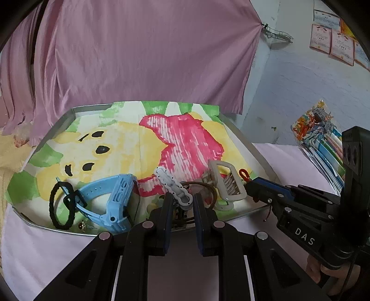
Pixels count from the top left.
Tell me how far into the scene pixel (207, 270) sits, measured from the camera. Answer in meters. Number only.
0.108
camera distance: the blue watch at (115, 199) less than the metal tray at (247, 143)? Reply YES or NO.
YES.
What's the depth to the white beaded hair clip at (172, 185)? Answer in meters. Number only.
0.138
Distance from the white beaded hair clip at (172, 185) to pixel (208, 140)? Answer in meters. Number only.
0.159
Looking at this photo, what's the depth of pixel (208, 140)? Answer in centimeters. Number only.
27.1
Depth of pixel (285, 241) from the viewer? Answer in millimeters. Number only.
138
